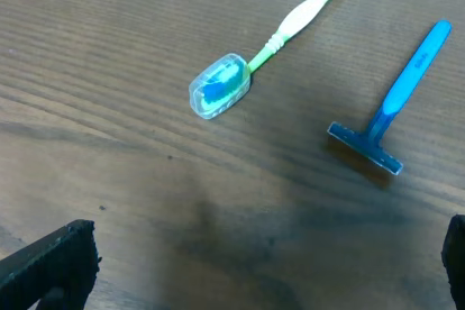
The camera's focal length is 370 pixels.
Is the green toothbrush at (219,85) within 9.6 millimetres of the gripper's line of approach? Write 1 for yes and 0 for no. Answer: 0
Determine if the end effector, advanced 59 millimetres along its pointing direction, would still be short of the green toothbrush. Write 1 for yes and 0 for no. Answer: 1
